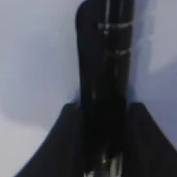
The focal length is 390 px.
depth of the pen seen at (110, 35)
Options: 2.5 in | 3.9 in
3.9 in

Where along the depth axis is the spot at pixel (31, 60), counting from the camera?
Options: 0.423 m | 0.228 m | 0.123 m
0.123 m

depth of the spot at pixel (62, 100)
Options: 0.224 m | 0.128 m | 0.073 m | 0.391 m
0.128 m

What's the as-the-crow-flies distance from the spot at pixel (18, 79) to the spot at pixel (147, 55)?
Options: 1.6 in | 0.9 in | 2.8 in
1.6 in

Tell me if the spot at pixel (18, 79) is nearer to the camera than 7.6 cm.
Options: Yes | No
No

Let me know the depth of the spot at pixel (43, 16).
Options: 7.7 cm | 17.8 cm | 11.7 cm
11.7 cm

